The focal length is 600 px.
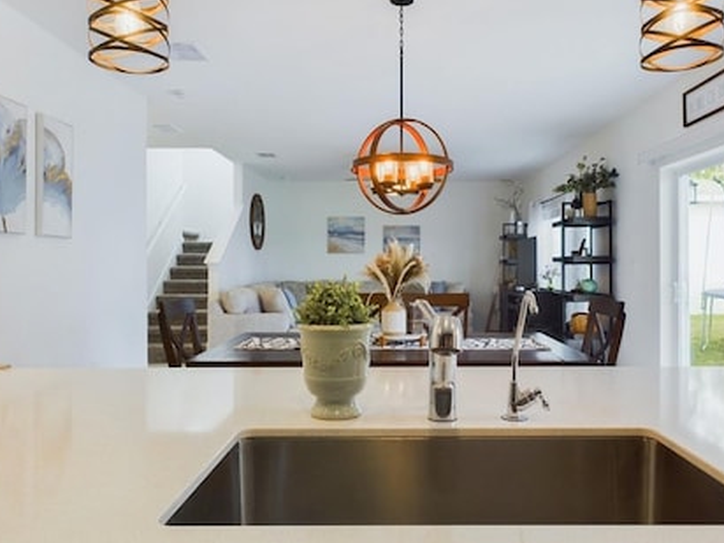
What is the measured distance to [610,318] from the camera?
2.97 metres

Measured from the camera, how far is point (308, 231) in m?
10.1

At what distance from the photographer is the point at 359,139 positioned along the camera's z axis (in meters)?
6.32

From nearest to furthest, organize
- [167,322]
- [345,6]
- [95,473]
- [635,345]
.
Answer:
[95,473], [345,6], [167,322], [635,345]

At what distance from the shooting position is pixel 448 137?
618 centimetres

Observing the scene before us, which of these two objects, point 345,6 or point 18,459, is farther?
point 345,6

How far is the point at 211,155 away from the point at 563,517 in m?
9.27

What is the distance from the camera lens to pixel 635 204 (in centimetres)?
504

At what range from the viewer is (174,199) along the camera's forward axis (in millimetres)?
9290

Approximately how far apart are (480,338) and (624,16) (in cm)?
201

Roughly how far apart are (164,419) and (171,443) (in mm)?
179

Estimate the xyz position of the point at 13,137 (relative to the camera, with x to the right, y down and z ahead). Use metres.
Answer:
(-1.80, -0.70, 3.19)

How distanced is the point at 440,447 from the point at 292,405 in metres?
0.36

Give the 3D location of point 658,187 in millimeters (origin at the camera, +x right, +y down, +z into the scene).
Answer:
(2314, -659, 4543)

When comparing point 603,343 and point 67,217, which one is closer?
point 603,343

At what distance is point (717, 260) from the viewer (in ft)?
13.4

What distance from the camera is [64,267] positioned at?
3.74 m

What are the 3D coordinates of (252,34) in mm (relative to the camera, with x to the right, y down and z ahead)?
(-622, -1355, 3396)

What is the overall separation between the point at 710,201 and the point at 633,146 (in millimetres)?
1013

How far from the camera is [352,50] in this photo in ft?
11.8

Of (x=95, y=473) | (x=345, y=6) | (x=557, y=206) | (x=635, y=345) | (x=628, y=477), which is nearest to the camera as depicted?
(x=95, y=473)

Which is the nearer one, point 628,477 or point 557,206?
point 628,477

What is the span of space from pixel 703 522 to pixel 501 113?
4.55 metres
